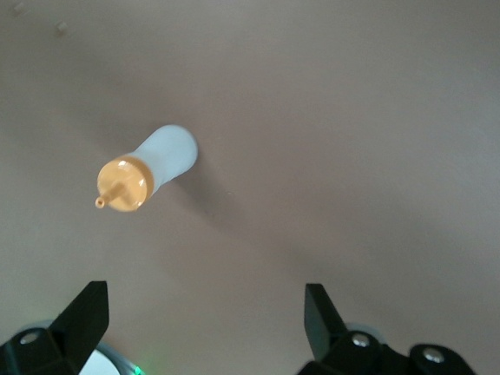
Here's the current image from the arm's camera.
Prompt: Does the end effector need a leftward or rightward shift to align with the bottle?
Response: left

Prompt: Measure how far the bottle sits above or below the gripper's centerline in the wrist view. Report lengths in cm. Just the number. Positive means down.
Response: -3.1

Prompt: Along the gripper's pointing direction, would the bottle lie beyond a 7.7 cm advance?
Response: Yes.

